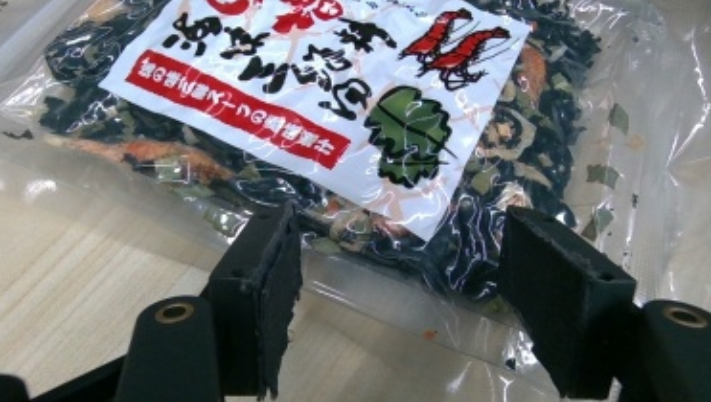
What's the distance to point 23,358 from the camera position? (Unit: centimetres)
11.1 centimetres
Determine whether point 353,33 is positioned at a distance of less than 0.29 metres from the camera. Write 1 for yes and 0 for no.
1
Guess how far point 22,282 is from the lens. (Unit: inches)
4.7 inches
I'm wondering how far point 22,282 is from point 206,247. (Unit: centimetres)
5.2 centimetres
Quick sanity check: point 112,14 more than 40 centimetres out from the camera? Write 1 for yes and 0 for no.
0
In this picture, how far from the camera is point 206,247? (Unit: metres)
0.126 metres
